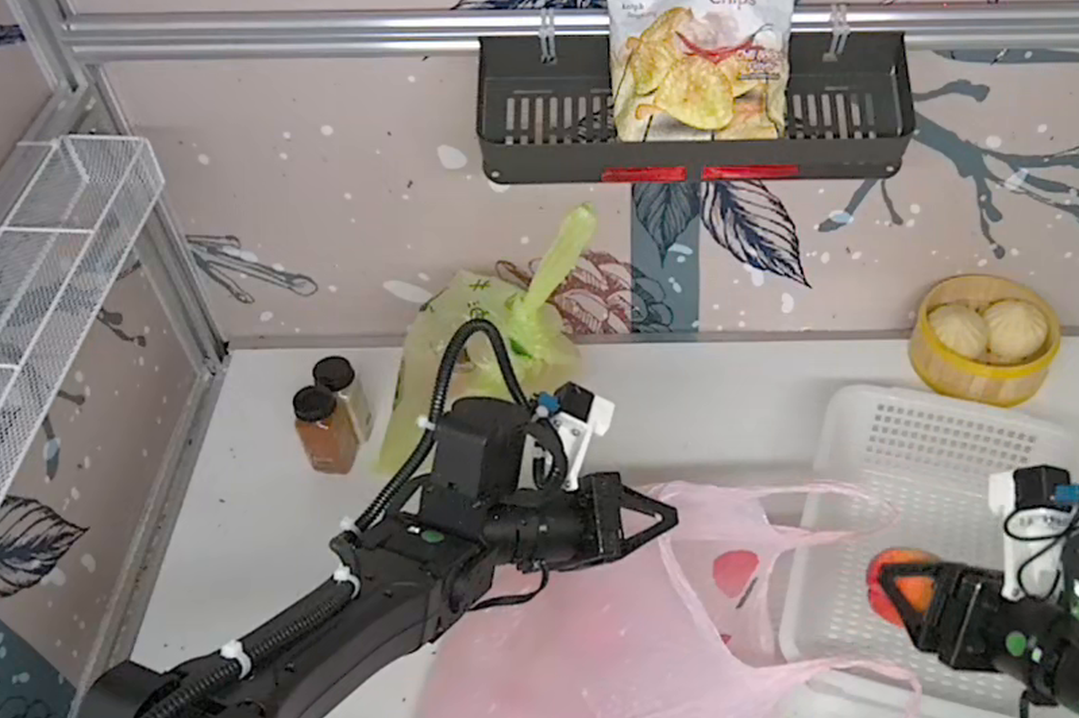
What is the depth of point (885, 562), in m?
0.74
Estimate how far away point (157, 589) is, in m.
1.02
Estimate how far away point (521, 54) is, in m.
0.93
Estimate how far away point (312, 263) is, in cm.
120.9
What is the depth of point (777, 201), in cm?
115.9
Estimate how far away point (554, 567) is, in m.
0.81
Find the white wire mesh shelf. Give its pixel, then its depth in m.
(88, 196), 0.942 m
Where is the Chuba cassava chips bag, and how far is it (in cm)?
(700, 42), 86.8 cm
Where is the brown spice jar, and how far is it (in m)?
(327, 435), 1.058 m
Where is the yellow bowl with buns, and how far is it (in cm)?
(978, 339), 115.4 cm
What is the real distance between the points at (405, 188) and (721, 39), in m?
0.43
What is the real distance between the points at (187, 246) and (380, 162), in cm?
26.9
